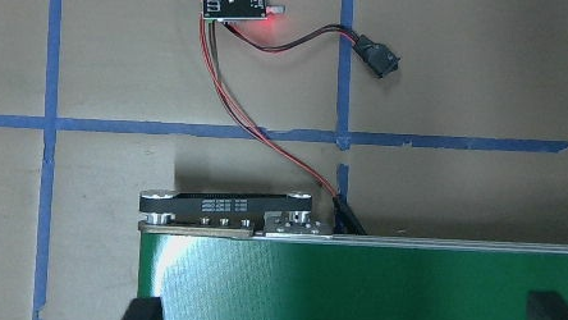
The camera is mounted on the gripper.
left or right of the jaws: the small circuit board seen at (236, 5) Left, as far as I can tell.
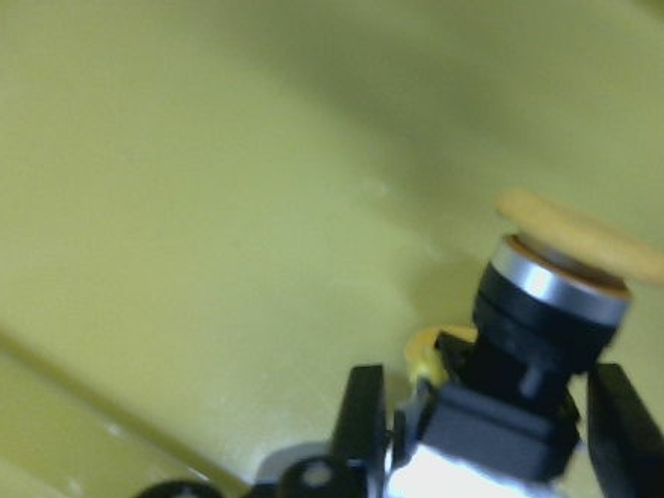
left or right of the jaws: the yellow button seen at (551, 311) Right, as far as I can tell.
